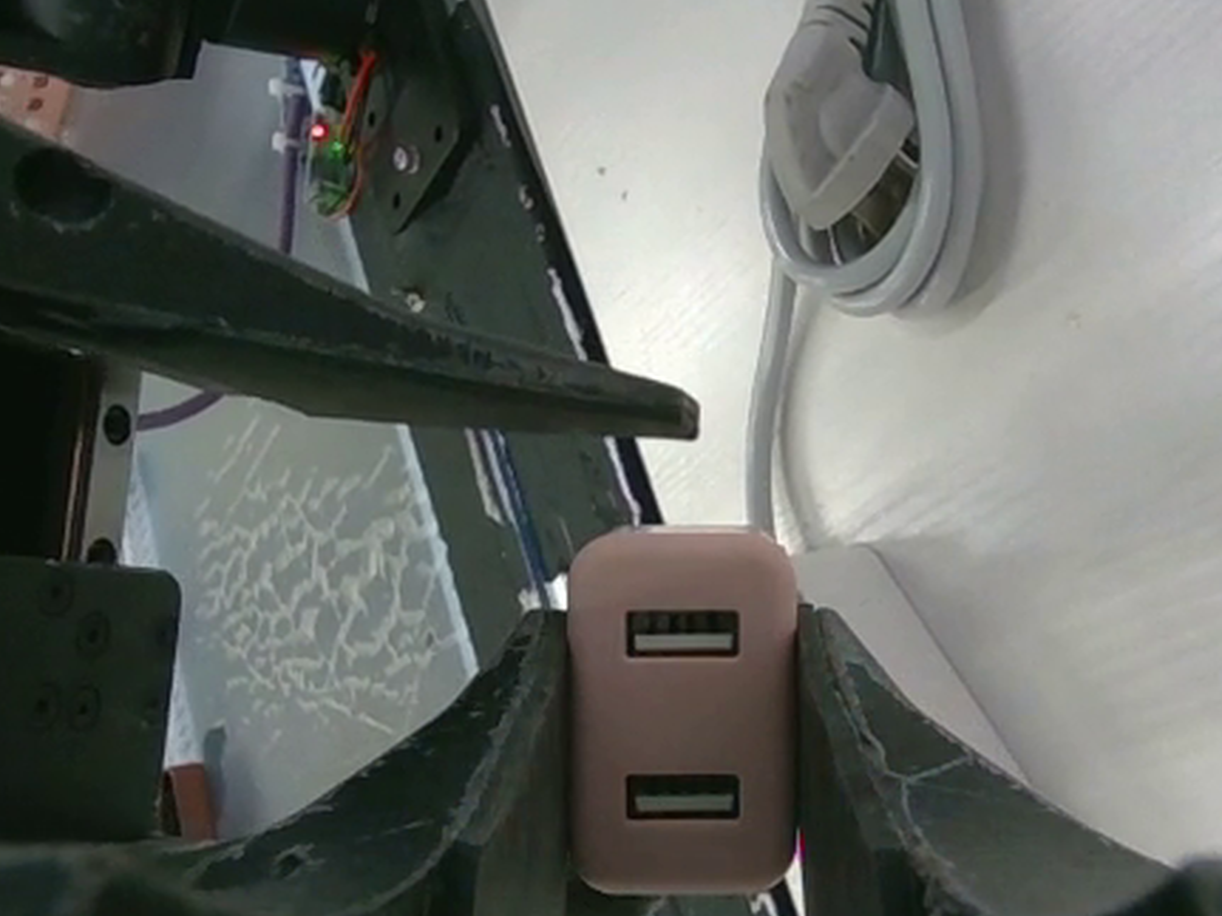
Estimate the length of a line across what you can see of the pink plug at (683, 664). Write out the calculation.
Actual size ≈ 4.1 cm
Endpoints: (683, 528), (683, 894)
Apparent size = 894 - 528 = 366 px
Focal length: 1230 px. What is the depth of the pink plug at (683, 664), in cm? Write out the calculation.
Depth = focal length · actual size / apparent size = 1230 · 4.1 / 366 = 13.8 cm
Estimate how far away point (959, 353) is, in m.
0.285
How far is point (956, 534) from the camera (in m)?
0.289
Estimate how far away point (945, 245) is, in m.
0.267
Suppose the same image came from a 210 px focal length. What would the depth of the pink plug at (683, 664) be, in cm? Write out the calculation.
Depth = focal length · actual size / apparent size = 210 · 4.1 / 366 = 2.4 cm
